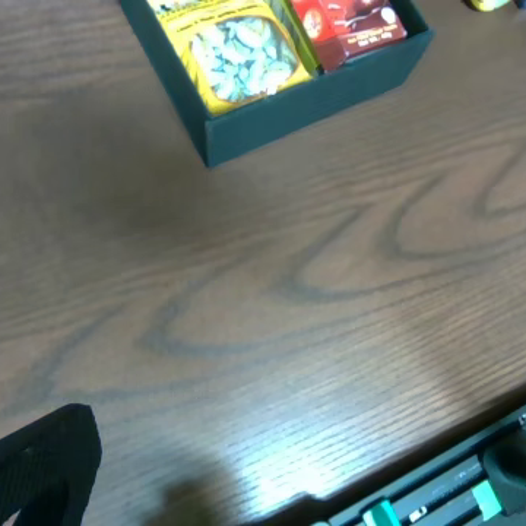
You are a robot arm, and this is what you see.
The lateral move that lines the hand up with the dark teal matte cardboard box seen at (235, 132) is 5.8 cm left.
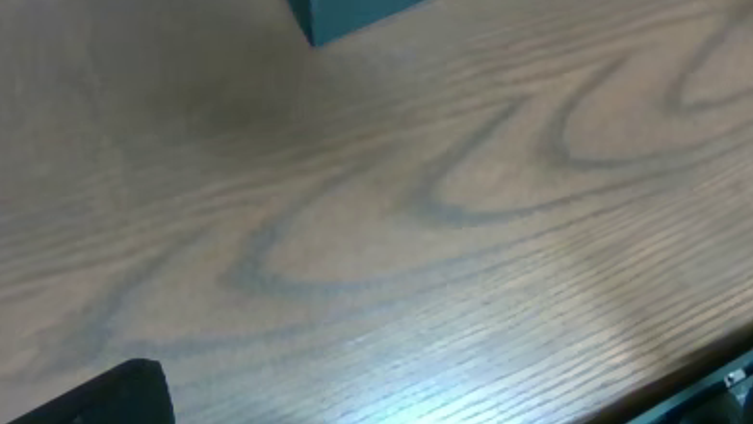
The lateral move that lines the hand up with the dark teal matte cardboard box seen at (337, 2) is 6.4 cm left.
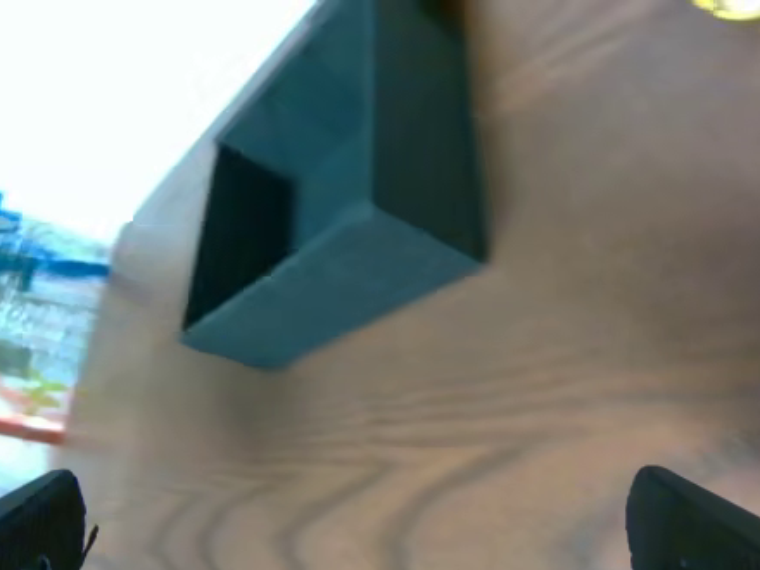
The lateral move that lines the hand up with the dark teal matte cardboard box seen at (344, 230) is 0.3 cm left.
